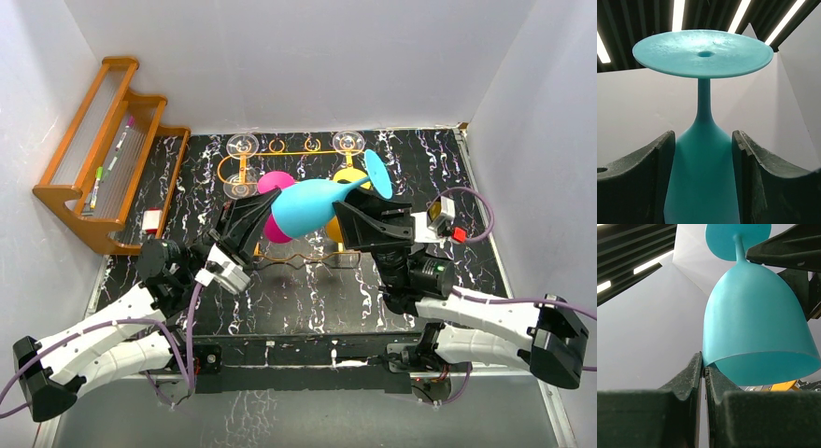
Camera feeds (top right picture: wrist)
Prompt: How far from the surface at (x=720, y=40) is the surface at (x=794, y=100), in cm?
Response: Straight line: 90.6 cm.

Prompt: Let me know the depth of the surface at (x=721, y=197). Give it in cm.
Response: Estimated at 13.7 cm.

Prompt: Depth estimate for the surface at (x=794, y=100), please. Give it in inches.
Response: 37.4 in from the camera.

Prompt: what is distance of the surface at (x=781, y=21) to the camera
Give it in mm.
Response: It's 2433 mm away.

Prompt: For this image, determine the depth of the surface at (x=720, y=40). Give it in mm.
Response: 142 mm, roughly.

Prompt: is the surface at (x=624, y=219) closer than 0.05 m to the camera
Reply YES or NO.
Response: NO

